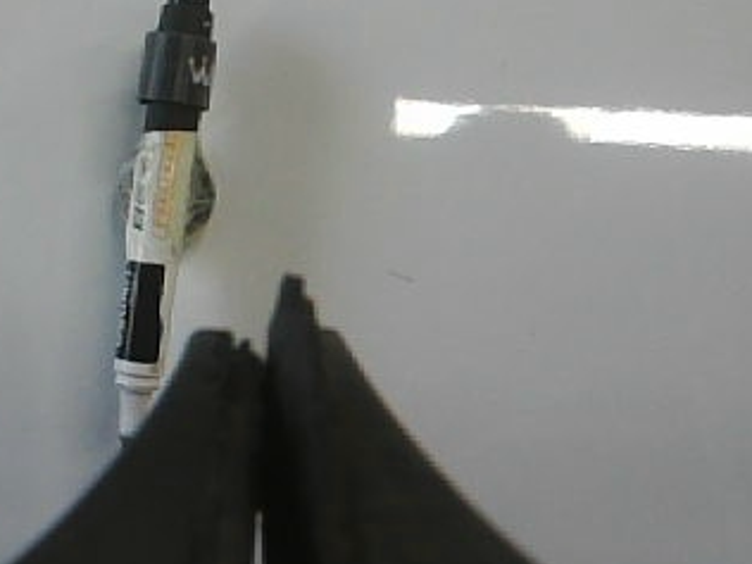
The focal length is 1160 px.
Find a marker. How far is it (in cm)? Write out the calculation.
Pixel: (177, 79)
Edges: (127, 210), (186, 220)
Size in pixels = √((186 - 127)² + (220 - 210)²) = 60 px
Actual size ≈ 1.7 cm
Depth = focal length · actual size / size in pixels = 1160 · 1.7 / 60 = 32.9 cm
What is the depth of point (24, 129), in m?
0.364
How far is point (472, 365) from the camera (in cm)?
35.3
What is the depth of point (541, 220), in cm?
35.6
